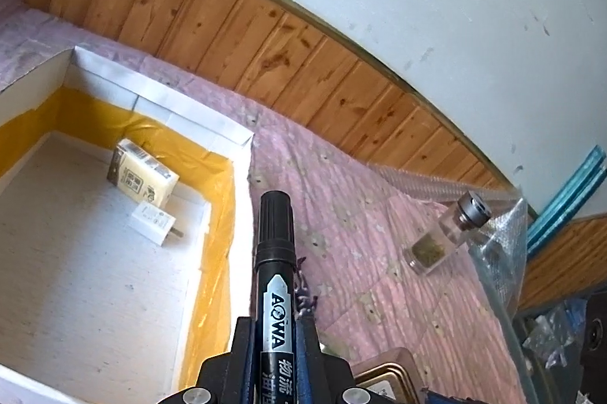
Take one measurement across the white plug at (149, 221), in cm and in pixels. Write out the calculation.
Physical span: about 4.3 cm
Edges: (132, 211), (169, 233)
Apparent span = sqrt((169 - 132)^2 + (233 - 211)^2) = 43 px
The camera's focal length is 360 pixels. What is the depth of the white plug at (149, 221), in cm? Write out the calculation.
Distance from the camera = focal length * physical span / apparent span = 360 * 4.3 / 43 = 36.0 cm
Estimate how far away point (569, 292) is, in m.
1.42
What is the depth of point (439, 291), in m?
0.66
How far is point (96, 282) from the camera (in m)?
0.29
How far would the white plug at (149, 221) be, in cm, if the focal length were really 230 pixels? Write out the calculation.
Distance from the camera = focal length * physical span / apparent span = 230 * 4.3 / 43 = 23.0 cm
